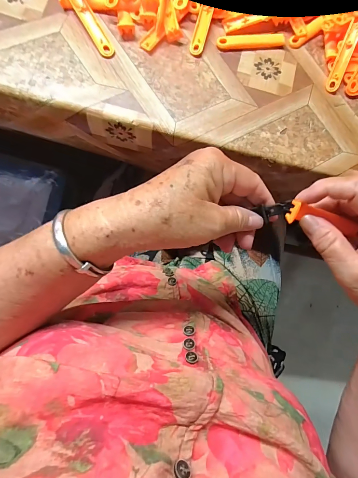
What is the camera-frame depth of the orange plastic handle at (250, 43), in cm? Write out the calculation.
Edges: (216, 44), (285, 40)
Real size parallel to the image plane ~ 7.7 cm
Apparent size = sqrt((285 - 216)**2 + (44 - 40)**2) = 69 px
Focal length ~ 280 px
Distance = focal length * real size / apparent size = 280 * 7.7 / 69 = 31.2 cm
